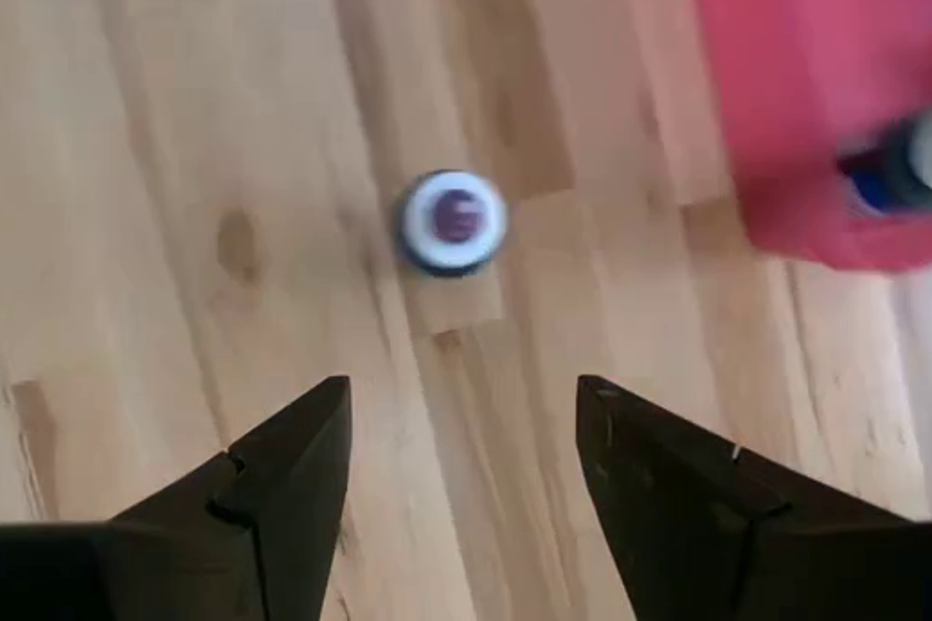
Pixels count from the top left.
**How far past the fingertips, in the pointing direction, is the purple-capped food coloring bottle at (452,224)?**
roughly 0.064 meters

